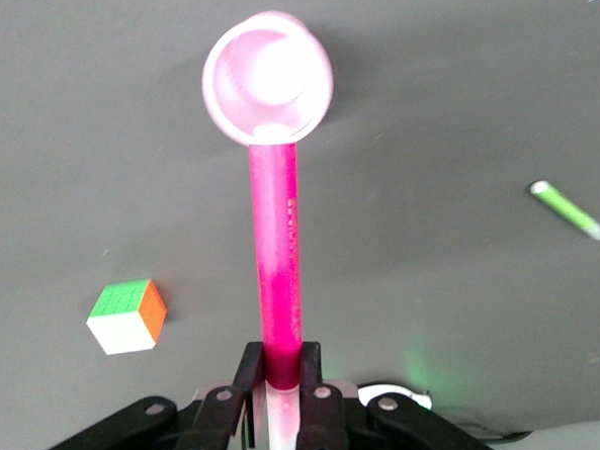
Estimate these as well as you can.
the spot at pixel [535, 31] range from camera (mm): 359
distant one of the spot at pixel [401, 305], the spot at pixel [585, 68]: spot at pixel [401, 305]
the spot at pixel [68, 74] or the spot at pixel [413, 204] nearer camera: spot at pixel [68, 74]
